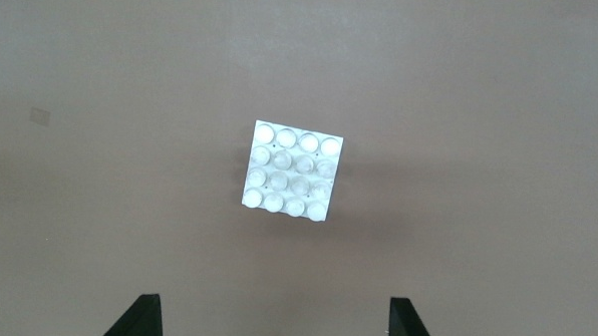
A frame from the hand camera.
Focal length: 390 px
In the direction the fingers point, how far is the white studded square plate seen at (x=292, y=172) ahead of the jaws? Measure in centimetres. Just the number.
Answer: 40.1
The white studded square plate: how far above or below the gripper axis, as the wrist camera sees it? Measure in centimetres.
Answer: 0.2 up
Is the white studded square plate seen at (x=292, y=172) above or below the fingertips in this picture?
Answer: above
